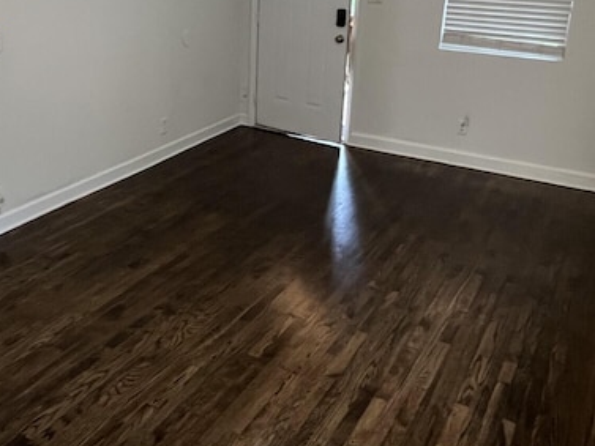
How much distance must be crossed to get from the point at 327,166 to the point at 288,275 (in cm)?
169

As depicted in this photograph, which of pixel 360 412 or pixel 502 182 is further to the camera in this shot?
pixel 502 182

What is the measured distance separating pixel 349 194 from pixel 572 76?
1720 mm

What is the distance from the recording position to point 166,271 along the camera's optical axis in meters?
3.21

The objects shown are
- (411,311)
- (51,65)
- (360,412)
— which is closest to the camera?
(360,412)

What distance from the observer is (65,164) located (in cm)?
386

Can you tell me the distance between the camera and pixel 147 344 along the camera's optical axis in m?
2.67

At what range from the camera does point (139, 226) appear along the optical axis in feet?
12.1

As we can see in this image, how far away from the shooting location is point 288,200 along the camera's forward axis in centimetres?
413

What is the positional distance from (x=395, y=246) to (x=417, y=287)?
17.2 inches

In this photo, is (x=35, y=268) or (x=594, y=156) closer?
(x=35, y=268)

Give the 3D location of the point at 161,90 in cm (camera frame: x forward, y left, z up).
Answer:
(455, 101, 99)

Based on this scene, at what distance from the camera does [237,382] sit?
8.16ft

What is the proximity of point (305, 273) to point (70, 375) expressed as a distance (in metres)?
1.28

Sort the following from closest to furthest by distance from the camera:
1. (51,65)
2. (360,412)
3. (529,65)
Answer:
(360,412), (51,65), (529,65)

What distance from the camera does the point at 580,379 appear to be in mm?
2605

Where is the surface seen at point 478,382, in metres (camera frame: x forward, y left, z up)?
(2.57, -0.71, -0.62)

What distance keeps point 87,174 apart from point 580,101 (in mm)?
3369

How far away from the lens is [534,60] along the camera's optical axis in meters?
4.37

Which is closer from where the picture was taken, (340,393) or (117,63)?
(340,393)

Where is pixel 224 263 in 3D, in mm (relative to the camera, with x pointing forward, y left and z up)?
(3322, 386, -211)

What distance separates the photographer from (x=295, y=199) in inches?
164

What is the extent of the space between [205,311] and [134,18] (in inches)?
88.2
